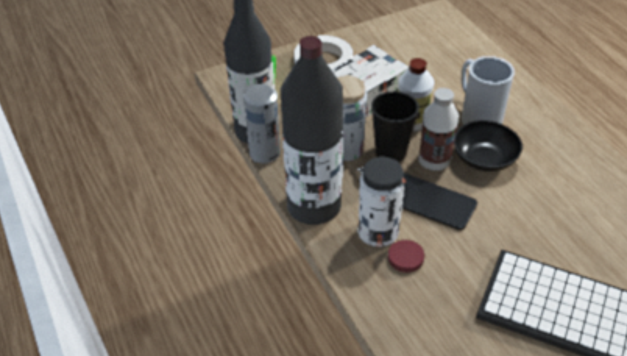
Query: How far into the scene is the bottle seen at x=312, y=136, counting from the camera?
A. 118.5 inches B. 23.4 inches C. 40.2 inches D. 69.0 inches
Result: C.
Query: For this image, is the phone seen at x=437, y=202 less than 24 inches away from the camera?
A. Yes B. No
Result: B.
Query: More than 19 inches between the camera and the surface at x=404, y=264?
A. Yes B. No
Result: A.
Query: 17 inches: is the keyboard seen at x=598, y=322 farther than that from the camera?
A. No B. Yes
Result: B.
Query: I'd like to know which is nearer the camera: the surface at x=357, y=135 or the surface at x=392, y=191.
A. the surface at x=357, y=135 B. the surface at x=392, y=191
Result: B.
